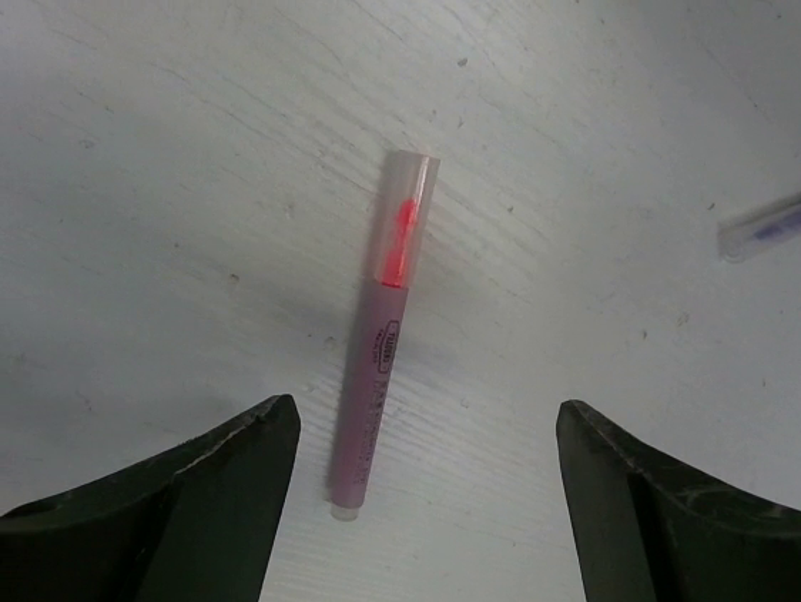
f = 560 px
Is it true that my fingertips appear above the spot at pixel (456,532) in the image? Yes.
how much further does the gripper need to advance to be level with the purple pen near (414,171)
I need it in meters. Approx. 0.062m.
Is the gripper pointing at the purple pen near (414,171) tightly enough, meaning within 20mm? no
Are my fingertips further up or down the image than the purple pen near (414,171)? Down.
